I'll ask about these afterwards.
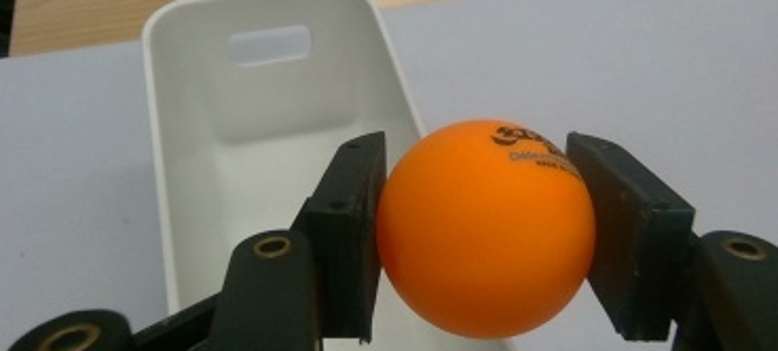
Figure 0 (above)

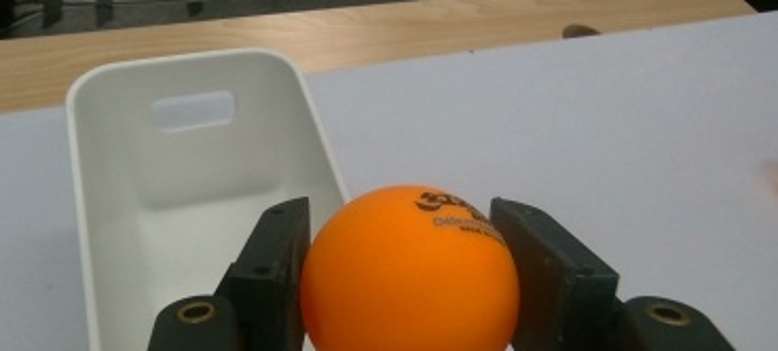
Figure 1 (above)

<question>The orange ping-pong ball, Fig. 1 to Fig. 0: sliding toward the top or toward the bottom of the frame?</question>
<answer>toward the top</answer>
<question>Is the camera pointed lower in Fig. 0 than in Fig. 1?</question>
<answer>yes</answer>
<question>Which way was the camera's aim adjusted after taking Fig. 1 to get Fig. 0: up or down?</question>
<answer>down</answer>
